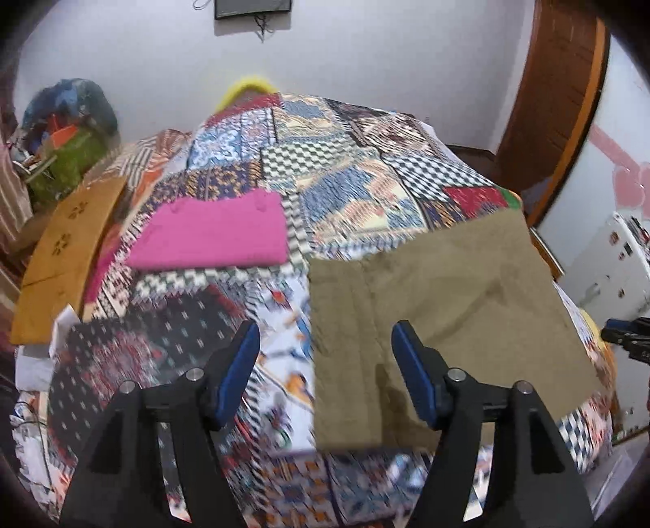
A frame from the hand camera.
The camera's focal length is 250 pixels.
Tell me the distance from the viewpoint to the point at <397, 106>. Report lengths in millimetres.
1472 mm

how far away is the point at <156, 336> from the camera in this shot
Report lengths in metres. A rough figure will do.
0.20 m

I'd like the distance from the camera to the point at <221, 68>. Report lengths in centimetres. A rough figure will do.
99 cm

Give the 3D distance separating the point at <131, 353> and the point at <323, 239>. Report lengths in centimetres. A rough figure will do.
26 cm

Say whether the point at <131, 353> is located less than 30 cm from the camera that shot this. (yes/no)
yes

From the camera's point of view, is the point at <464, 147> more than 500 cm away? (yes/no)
no

